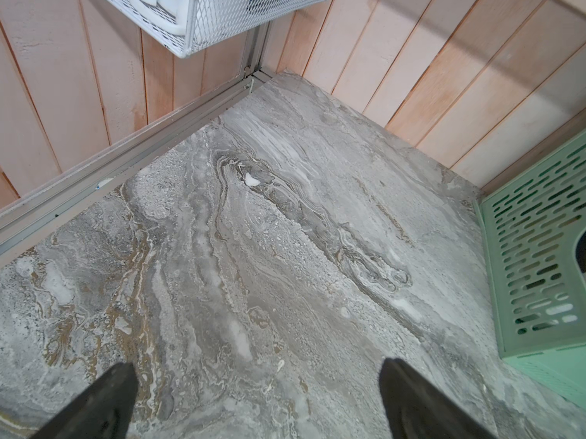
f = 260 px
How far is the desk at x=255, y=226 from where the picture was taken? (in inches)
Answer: Roughly 11.3 inches.
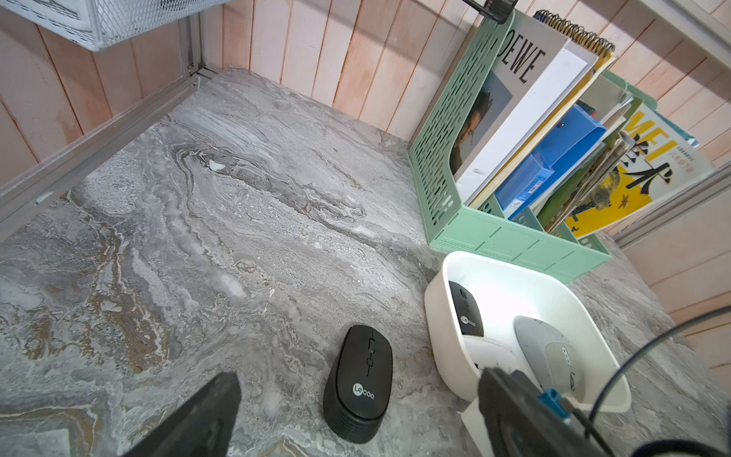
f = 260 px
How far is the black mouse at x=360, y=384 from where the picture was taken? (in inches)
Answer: Roughly 8.9 inches.
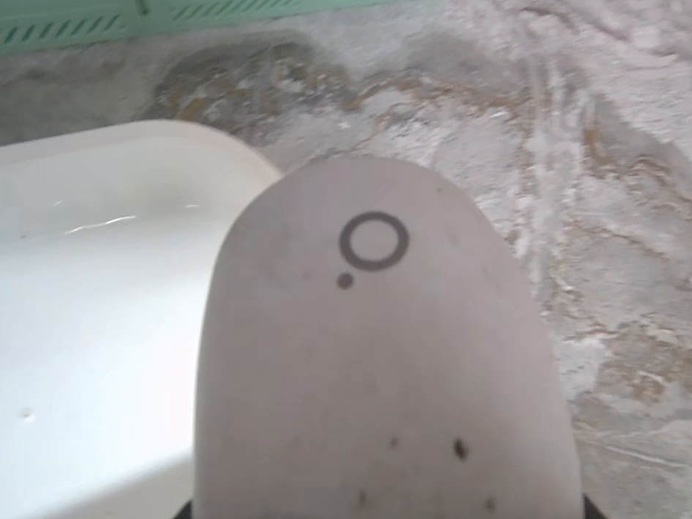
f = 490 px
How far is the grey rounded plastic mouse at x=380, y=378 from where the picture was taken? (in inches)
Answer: Roughly 2.8 inches.
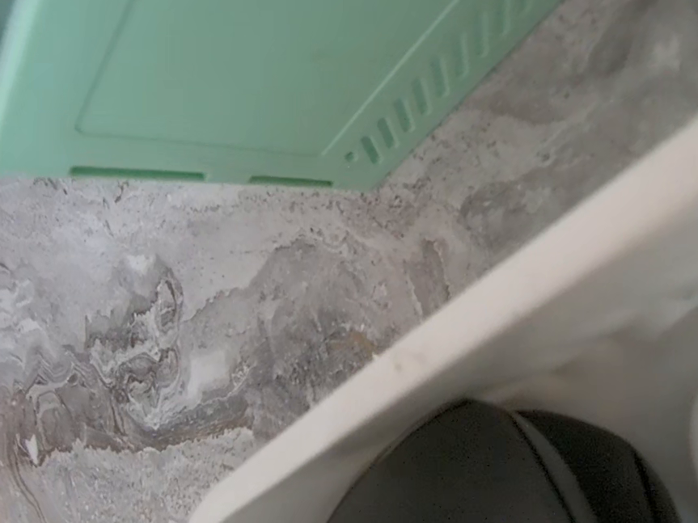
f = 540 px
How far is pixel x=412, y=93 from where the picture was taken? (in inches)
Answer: Roughly 4.7 inches.
